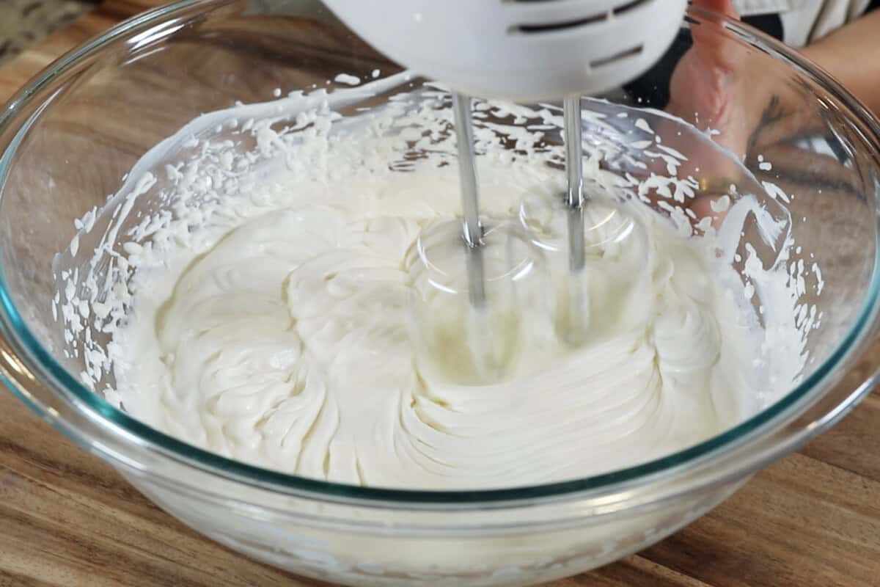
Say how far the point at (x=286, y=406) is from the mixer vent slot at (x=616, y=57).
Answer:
8.5 inches
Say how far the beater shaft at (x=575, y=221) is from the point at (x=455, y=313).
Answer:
2.4 inches
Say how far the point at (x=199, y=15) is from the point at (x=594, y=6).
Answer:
11.2 inches
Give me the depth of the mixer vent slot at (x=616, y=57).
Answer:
16.0 inches
